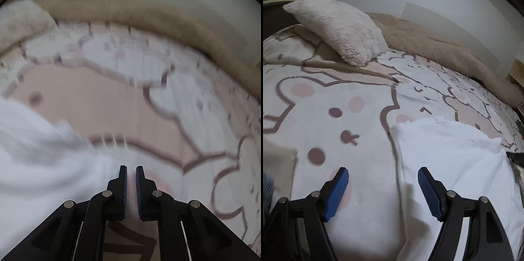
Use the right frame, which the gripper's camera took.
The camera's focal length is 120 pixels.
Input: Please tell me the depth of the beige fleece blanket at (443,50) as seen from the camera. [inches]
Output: 24.2 in
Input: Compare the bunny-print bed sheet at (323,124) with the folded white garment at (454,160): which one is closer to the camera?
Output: the bunny-print bed sheet
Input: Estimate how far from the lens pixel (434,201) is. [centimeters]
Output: 7.4 cm
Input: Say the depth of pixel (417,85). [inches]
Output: 13.5 in
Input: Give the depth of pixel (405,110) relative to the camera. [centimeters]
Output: 24.3 cm
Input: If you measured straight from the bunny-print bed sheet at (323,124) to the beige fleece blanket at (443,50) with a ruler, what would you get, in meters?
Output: 0.802 m
